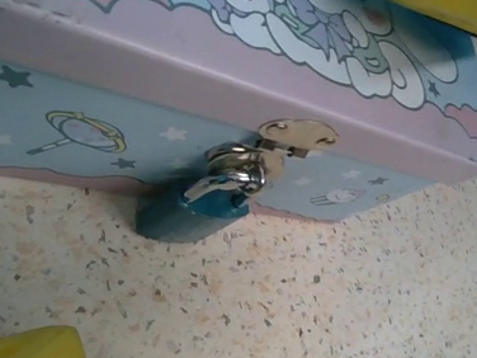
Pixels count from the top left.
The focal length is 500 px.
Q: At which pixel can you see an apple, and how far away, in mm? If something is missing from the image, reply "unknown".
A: unknown
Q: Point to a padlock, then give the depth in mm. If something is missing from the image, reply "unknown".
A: column 197, row 212, 136 millimeters
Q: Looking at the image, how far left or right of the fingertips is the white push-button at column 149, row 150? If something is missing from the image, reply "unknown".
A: unknown
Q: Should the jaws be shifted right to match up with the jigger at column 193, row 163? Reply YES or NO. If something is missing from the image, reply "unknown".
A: unknown
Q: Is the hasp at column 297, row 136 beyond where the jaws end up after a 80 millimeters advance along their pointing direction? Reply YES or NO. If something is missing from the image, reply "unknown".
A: NO.
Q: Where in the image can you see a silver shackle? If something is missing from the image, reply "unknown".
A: column 232, row 175
